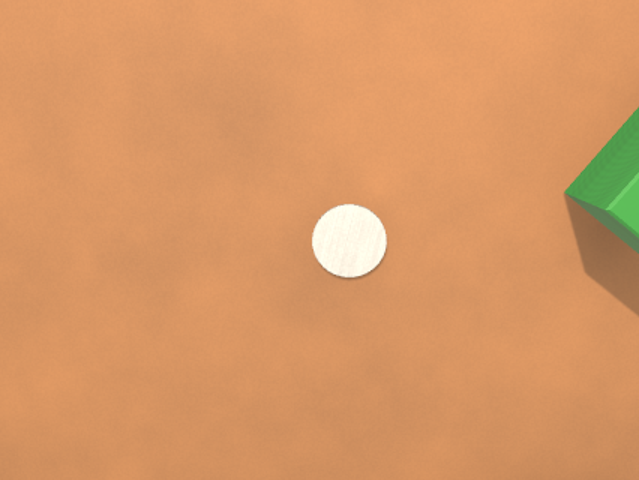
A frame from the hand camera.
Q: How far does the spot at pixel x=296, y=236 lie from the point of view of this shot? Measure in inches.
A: 8.1 in.
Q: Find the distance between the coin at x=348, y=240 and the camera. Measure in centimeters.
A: 20.5 cm.
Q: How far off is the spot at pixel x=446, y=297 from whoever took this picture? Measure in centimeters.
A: 21.0 cm.
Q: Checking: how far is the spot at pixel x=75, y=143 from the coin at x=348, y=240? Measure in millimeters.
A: 93 mm.
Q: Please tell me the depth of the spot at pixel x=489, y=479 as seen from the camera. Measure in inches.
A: 8.8 in.
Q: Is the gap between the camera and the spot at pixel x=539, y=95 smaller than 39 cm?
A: Yes.
